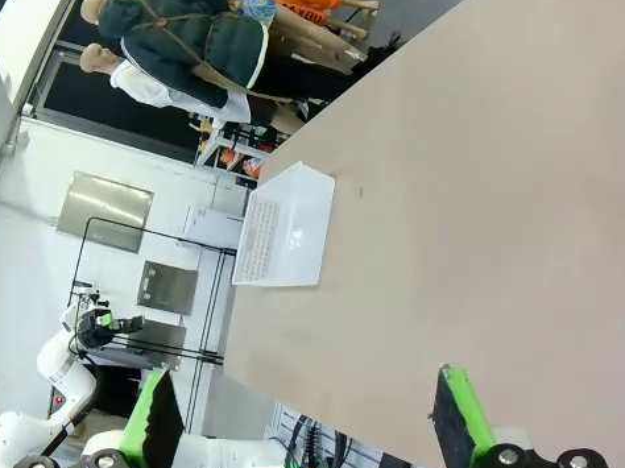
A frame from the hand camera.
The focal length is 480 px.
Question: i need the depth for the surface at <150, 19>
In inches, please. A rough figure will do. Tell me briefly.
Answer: The surface at <150, 19> has a depth from the camera of 75 in.

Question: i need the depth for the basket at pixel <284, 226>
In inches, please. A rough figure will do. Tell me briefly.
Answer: The basket at pixel <284, 226> has a depth from the camera of 40 in.

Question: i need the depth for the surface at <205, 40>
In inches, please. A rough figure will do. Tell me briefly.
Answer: The surface at <205, 40> has a depth from the camera of 80 in.

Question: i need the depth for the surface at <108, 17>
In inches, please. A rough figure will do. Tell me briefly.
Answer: The surface at <108, 17> has a depth from the camera of 71 in.

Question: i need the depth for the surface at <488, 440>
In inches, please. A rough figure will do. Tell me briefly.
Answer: The surface at <488, 440> has a depth from the camera of 4 in.

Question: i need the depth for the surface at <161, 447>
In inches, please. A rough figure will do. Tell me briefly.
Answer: The surface at <161, 447> has a depth from the camera of 5 in.

